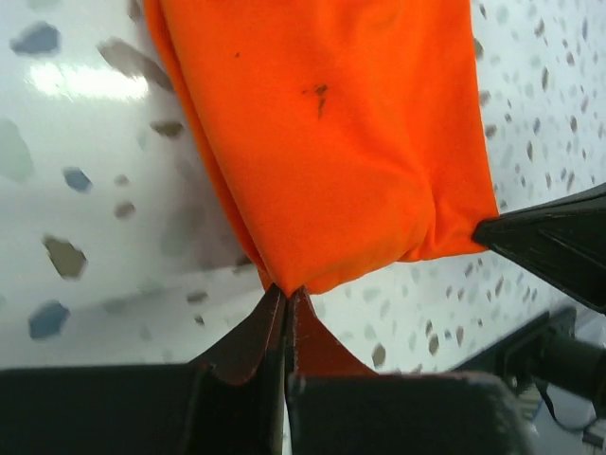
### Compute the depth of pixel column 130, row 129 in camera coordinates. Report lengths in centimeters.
About 15.0cm.

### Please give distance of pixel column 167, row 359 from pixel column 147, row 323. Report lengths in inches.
About 0.9in, straight-line.

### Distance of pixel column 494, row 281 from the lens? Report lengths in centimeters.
The depth is 36.7cm.

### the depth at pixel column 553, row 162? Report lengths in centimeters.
About 40.6cm from the camera.

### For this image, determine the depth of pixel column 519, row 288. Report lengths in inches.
15.9in from the camera.

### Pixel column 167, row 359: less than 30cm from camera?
Yes

